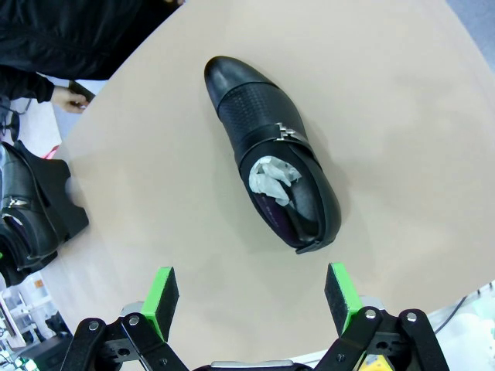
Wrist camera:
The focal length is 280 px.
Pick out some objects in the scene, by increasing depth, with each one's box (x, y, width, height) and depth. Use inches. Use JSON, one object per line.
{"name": "white tissue paper", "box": [249, 156, 53, 50], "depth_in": 11.4}
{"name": "black leather shoe", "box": [204, 56, 137, 198], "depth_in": 11.7}
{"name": "black leather shoe", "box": [0, 141, 88, 119], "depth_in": 17.4}

